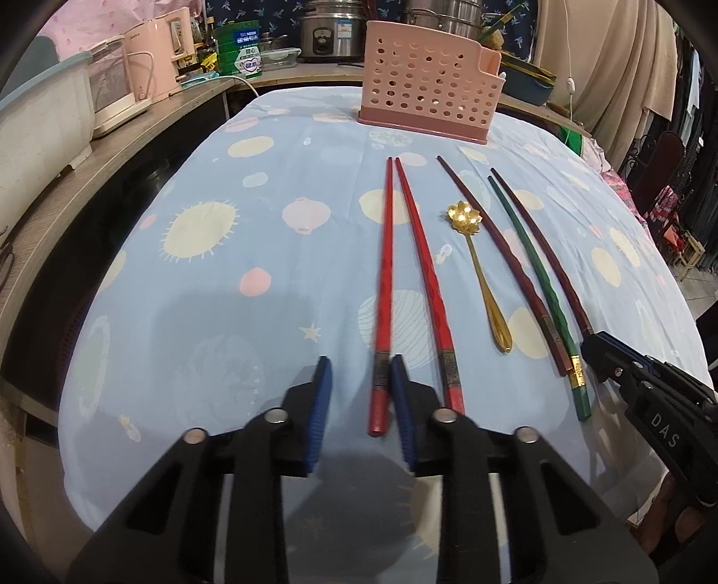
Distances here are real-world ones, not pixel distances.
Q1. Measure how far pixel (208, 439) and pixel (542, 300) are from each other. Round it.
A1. approximately 20 cm

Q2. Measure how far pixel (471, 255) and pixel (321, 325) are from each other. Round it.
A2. approximately 11 cm

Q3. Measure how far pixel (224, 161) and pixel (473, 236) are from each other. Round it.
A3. approximately 25 cm

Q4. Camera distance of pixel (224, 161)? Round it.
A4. approximately 24 cm

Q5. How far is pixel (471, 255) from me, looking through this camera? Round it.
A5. approximately 18 cm

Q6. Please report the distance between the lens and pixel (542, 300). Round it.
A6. approximately 16 cm

